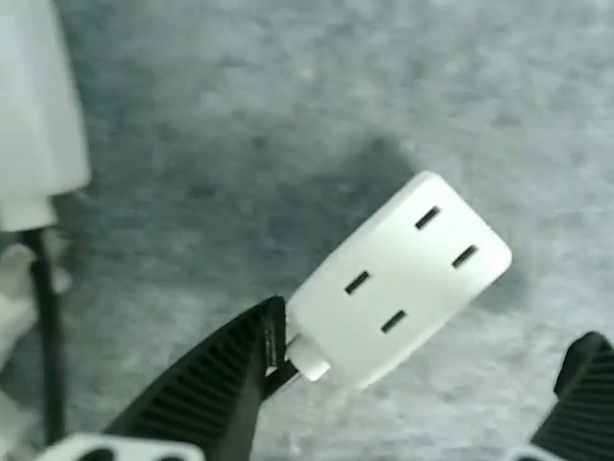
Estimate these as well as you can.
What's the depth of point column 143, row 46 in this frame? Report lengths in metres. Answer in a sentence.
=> Measured from the camera, point column 143, row 46 is 0.113 meters away.
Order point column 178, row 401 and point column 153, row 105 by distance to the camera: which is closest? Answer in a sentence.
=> Comparing how far point column 178, row 401 and point column 153, row 105 are from the camera, the nearer is point column 178, row 401.
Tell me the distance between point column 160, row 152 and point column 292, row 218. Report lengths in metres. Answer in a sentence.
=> From point column 160, row 152 to point column 292, row 218 it is 0.041 meters.
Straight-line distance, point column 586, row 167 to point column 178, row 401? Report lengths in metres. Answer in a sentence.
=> Taking depth into account, point column 586, row 167 and point column 178, row 401 are 0.115 meters apart.
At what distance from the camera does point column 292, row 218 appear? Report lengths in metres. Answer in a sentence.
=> The camera depth at point column 292, row 218 is 0.123 meters.
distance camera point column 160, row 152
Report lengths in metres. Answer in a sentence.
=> The camera is separated from point column 160, row 152 by 0.120 meters.
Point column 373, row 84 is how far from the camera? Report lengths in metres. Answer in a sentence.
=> From where the picture was taken, point column 373, row 84 is about 0.113 meters away.
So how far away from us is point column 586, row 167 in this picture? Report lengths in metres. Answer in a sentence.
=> From where the picture was taken, point column 586, row 167 is about 0.115 meters away.
